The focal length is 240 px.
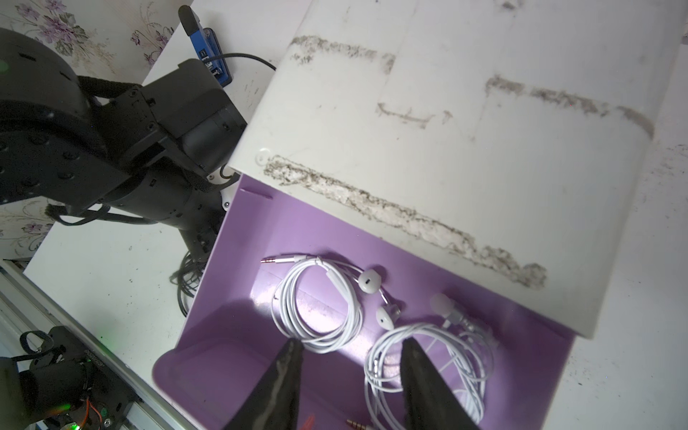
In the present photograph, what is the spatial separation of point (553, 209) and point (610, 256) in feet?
0.08

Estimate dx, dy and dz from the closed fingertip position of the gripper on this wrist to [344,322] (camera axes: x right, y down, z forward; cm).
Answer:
(-0.2, 2.4, 8.3)

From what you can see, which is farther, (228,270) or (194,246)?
(194,246)

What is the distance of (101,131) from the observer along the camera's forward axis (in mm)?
163

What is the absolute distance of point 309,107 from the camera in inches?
5.21

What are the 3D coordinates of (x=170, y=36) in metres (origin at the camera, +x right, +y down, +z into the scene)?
(-0.427, -0.401, 0.585)

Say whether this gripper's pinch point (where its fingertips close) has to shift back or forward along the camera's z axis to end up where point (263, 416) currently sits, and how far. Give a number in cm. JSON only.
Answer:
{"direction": "back", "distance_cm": 3.3}

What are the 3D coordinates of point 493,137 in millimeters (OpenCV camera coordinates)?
(66, -32, 108)

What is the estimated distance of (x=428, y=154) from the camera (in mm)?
112

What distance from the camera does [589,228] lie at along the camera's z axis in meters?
0.09

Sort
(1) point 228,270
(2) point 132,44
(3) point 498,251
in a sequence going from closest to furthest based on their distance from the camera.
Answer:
1. (3) point 498,251
2. (1) point 228,270
3. (2) point 132,44

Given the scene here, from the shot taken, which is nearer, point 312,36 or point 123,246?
point 312,36

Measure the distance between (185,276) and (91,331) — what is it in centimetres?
18.6

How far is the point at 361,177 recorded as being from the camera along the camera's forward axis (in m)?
0.12

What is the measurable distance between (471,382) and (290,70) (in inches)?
8.05

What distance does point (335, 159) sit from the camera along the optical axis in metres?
0.12

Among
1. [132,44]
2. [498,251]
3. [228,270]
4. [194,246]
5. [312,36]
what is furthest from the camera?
[132,44]

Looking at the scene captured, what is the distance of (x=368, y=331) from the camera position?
172 mm

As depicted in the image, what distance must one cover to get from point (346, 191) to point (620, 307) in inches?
13.93

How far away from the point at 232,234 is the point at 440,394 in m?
0.15

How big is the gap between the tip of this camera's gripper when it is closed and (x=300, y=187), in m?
0.07

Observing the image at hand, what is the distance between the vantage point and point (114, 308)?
39.1 cm

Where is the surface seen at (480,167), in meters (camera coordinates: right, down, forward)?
(0.059, -0.019, 0.106)

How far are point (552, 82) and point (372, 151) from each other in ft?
0.28

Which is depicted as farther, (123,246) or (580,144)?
(123,246)

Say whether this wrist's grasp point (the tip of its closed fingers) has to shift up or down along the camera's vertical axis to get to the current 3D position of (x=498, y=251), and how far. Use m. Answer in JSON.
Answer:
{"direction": "up", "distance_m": 0.036}

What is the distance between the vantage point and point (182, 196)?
0.23 metres
